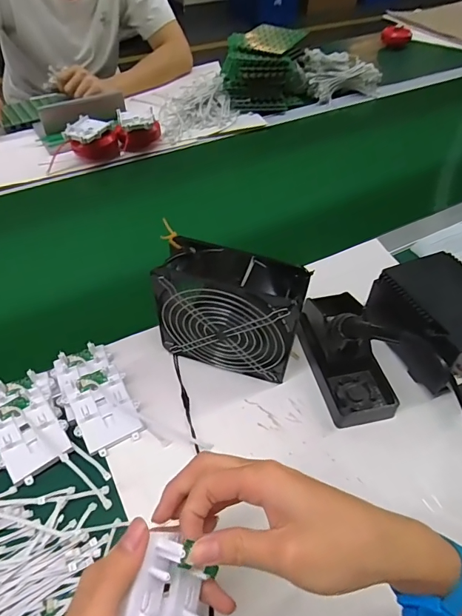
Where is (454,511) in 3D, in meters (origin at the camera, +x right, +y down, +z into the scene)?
(0.215, 0.197, 0.403)

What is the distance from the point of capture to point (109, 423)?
0.442 metres

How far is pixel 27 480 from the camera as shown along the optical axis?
0.404 m

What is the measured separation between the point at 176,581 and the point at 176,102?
0.922m

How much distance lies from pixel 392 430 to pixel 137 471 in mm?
277

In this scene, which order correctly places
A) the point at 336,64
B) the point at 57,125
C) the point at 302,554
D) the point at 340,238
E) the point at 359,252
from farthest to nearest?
the point at 340,238 → the point at 336,64 → the point at 57,125 → the point at 359,252 → the point at 302,554

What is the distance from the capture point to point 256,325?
41.9 centimetres

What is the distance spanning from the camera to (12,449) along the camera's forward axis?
410mm

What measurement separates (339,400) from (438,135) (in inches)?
46.71

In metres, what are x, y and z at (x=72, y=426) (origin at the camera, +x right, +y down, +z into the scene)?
(-0.165, 0.124, 0.436)

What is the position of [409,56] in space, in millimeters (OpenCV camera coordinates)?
(552, -779, 1296)

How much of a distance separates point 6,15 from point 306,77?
69.0 centimetres

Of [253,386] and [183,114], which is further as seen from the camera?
[183,114]

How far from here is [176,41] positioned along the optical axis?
104.7 centimetres

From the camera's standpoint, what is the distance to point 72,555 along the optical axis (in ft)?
1.194

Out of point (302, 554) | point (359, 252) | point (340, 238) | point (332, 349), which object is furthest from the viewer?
point (340, 238)

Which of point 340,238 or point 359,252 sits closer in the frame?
point 359,252

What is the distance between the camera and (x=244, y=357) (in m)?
0.463

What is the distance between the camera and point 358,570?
23.3 cm

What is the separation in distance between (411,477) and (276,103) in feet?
2.679

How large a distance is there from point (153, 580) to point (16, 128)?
898 mm

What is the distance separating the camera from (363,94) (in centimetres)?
99.7

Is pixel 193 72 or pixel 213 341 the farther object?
pixel 193 72
